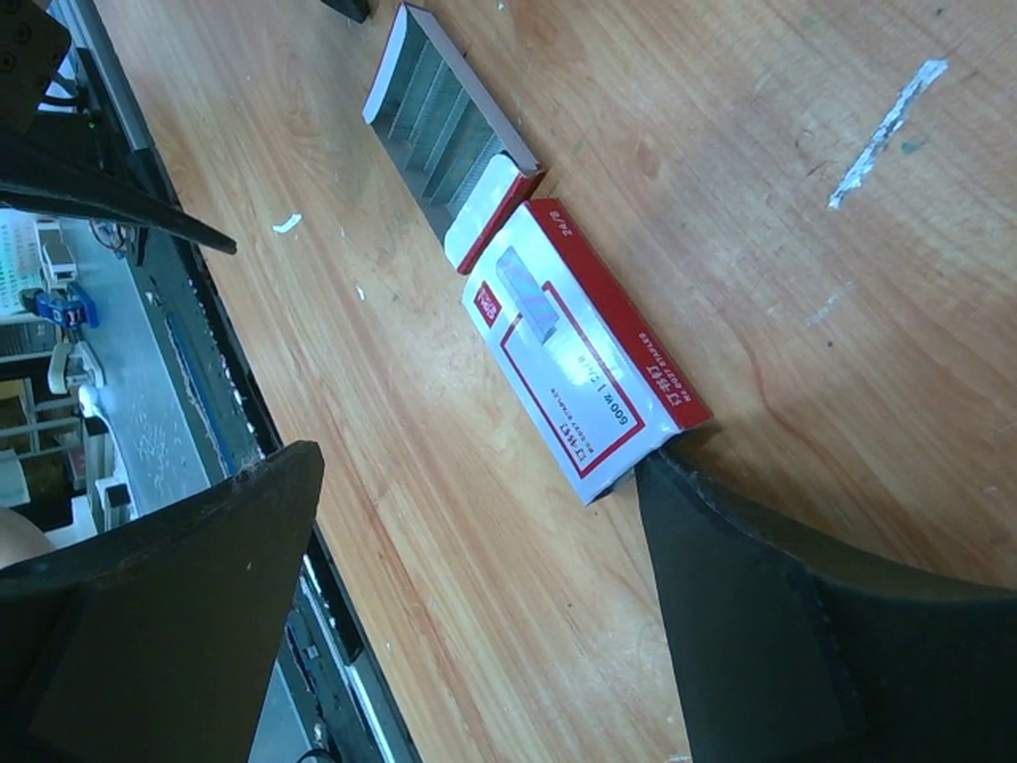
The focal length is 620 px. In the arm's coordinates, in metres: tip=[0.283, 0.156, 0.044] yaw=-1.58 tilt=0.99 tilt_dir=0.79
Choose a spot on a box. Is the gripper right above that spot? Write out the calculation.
Box: at (606, 396)
Spot straight below the gripper: (537, 439)
Error right in the picture ≈ 0.022 m
Error up in the picture ≈ 0.016 m
Picture right, in the arm's axes = (cos(yaw), sin(yaw)) = (cos(-1.58), sin(-1.58)) = (-0.009, -1.000)
Picture up, in the arm's axes = (-sin(yaw), cos(yaw)) = (1.000, -0.009)
Move = error right × picture right + error up × picture up = 0.022 × (-0.009, -1.000) + 0.016 × (1.000, -0.009) = (0.016, -0.022) m
Target = tip + move = (0.283, 0.156) + (0.016, -0.022) = (0.299, 0.134) m
Distance to move = √(0.016² + (-0.022)²) = 0.027 m
Lined up (within 0.02 m)? 0.027 ≥ 0.02, so no
